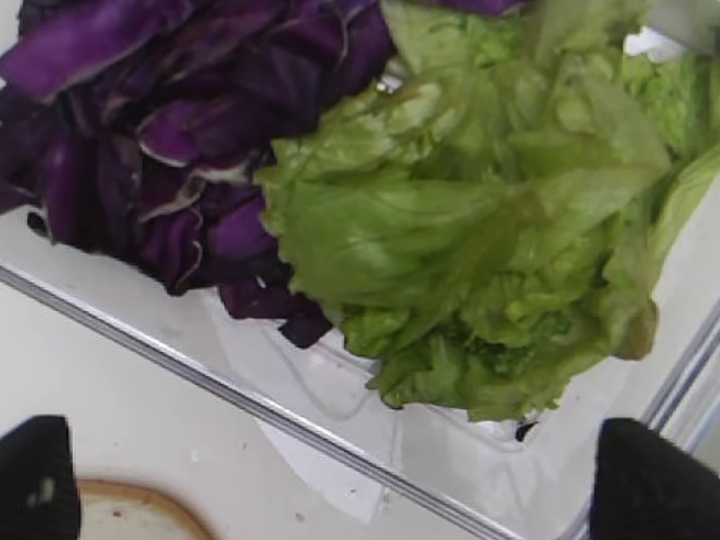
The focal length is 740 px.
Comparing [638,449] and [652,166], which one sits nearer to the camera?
[638,449]

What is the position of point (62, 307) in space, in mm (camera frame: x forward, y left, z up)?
(225, 91, -11)

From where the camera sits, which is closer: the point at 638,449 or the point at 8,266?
the point at 638,449

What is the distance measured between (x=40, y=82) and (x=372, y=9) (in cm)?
8.6

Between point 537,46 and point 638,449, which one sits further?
point 537,46

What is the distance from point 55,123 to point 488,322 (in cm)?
12.2

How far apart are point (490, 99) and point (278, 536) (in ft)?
0.483

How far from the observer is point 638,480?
10.4cm

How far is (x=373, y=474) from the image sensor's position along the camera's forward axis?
0.229 meters

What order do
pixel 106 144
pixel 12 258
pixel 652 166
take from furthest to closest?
pixel 12 258 > pixel 106 144 > pixel 652 166

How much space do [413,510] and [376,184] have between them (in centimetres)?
10.8

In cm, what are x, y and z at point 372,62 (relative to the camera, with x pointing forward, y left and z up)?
(19.2, -0.3, 5.4)

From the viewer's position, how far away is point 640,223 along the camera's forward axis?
0.604 ft

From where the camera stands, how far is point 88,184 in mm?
196

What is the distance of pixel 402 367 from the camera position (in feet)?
0.655

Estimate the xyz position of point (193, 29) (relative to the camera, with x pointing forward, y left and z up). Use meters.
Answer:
(0.189, 0.043, 0.062)

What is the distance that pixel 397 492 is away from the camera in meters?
0.230

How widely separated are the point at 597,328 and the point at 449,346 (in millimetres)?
39

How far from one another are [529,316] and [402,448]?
6.7cm

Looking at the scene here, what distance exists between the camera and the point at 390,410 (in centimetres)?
22.5

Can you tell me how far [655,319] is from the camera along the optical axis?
0.593ft

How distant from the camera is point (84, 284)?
22.3 centimetres

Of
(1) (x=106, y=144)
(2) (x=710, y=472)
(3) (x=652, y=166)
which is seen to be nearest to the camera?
(2) (x=710, y=472)
